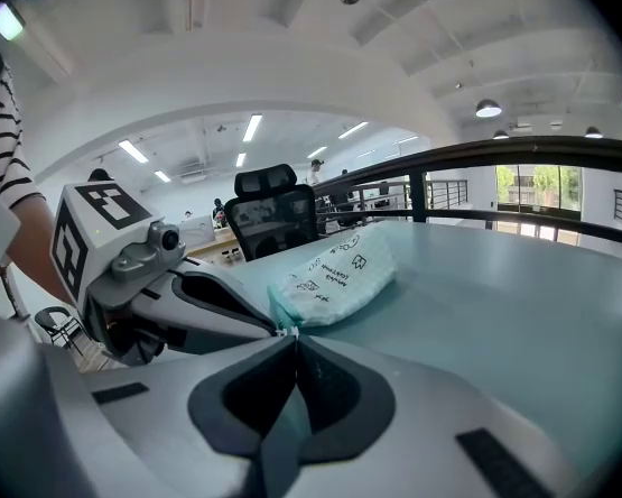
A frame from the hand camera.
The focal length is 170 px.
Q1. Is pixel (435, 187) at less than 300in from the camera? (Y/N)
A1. Y.

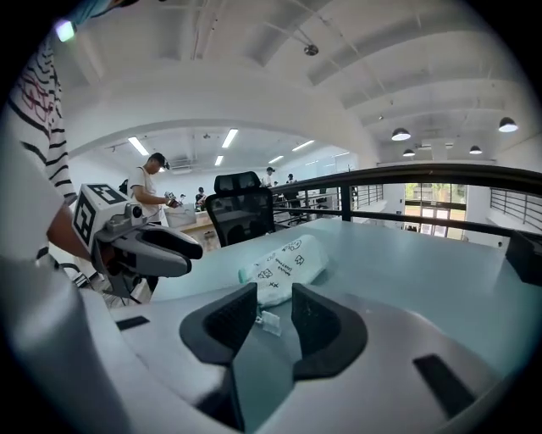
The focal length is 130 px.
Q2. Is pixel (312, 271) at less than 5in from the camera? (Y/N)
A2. N.

